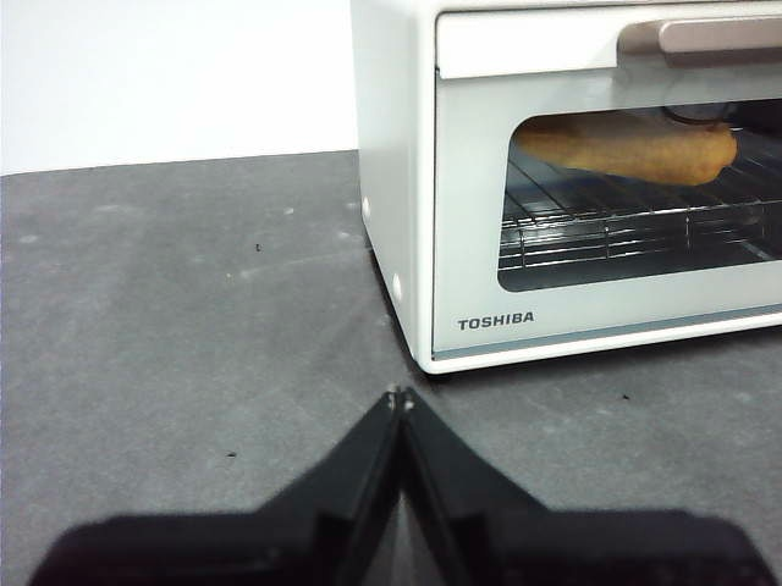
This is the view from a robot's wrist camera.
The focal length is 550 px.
Are the gripper fingertips closer than 30 centimeters to the handle? (yes/no)
yes
